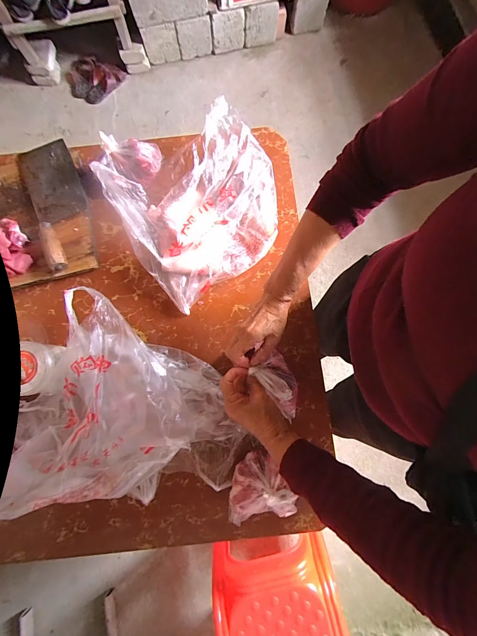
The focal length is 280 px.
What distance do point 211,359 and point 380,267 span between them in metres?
0.321

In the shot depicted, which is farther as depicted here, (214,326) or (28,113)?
(28,113)

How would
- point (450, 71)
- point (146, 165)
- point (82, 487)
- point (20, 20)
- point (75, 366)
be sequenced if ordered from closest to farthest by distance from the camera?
1. point (450, 71)
2. point (82, 487)
3. point (75, 366)
4. point (146, 165)
5. point (20, 20)

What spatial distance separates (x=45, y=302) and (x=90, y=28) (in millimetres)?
1336

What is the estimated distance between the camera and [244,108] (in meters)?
1.326

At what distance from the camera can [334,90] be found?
1321mm

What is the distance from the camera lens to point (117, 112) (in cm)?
132.3

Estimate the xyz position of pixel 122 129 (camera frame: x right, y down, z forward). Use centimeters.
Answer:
(-54.8, -88.9, 133.5)

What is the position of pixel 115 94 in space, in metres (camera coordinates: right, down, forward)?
(-0.587, -1.070, 1.351)

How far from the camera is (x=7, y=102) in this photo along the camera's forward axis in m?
1.325

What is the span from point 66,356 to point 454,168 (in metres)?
0.551

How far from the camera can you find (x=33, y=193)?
577 millimetres

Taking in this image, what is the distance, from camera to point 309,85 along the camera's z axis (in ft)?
4.423

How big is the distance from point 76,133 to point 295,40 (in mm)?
1154

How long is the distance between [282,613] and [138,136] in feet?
5.938

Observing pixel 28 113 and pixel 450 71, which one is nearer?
pixel 450 71

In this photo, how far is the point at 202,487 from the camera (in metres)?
0.492

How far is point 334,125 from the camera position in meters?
1.343

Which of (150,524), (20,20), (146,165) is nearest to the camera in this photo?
(150,524)

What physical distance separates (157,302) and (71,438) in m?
0.271

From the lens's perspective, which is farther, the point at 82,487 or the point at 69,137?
the point at 69,137

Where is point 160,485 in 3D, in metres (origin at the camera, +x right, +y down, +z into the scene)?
(-0.136, 0.292, 0.492)

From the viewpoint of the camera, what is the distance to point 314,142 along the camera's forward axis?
1.323 meters
